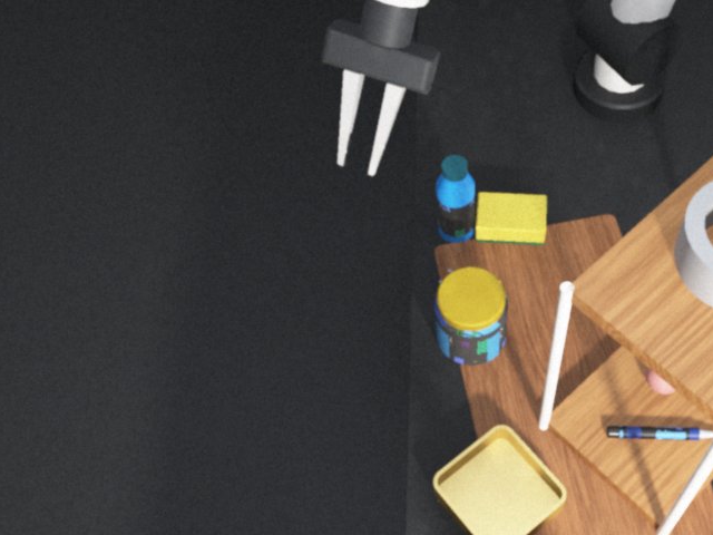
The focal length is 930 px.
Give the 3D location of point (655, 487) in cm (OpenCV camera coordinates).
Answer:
(31.8, 23.4, 97.4)

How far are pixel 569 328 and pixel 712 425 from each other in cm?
19.5

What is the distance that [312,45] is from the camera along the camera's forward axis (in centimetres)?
233.8

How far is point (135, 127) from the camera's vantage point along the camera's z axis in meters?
2.258

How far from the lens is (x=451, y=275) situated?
1.039m

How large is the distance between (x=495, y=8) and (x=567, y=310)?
72.5 cm

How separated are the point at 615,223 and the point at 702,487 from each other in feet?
1.159

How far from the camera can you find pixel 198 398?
6.147ft

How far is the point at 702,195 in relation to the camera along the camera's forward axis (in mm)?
749

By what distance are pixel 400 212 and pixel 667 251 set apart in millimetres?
1286

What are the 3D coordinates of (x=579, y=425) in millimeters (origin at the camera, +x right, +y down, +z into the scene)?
(248, 175, 1019)

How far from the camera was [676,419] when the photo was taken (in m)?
1.009

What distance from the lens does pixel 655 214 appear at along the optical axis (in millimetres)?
800

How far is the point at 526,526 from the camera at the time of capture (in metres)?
0.984

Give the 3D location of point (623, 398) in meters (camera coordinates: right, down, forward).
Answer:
(0.299, 0.147, 1.029)

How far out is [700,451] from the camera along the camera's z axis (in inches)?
38.91
